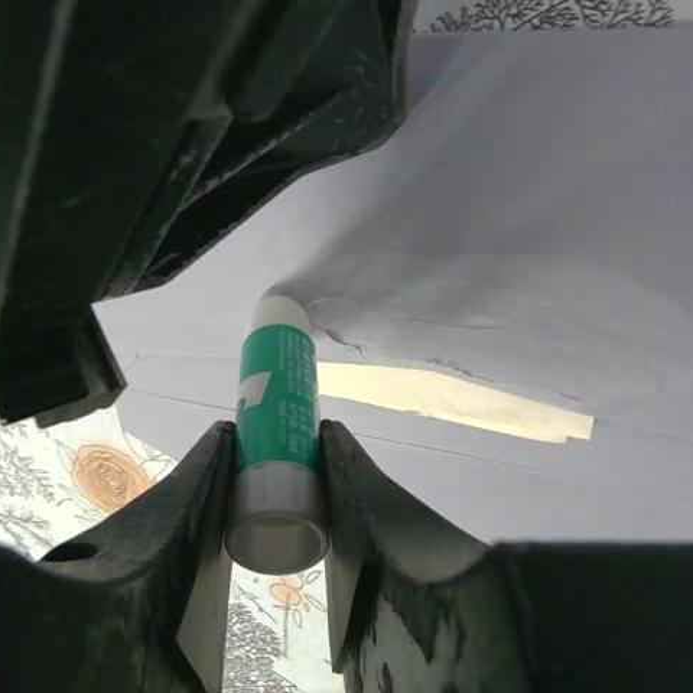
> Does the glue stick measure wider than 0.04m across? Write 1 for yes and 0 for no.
0
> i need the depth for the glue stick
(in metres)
0.136
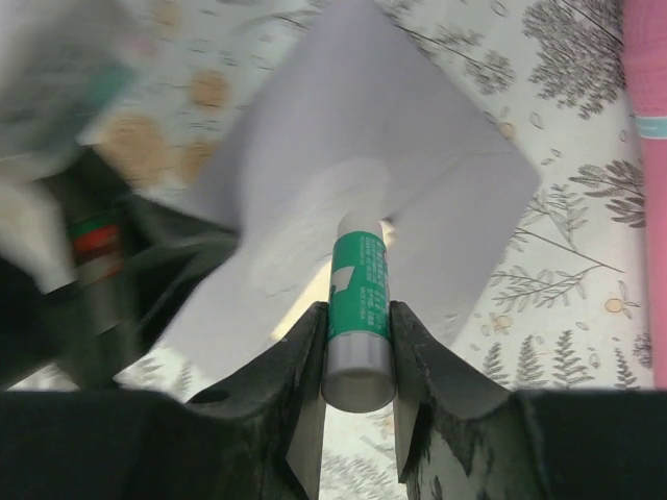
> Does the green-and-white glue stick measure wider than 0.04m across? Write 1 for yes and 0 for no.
0
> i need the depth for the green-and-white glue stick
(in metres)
0.137
